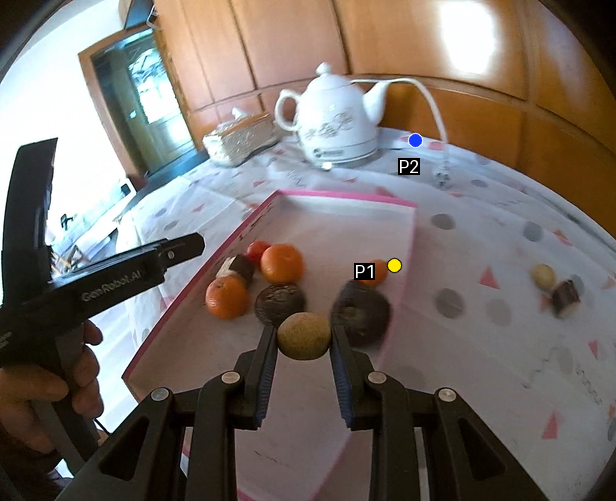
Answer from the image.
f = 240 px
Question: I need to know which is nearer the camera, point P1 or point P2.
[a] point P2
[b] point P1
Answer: [b] point P1

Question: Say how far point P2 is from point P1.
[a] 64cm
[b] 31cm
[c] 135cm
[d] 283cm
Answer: [b] 31cm

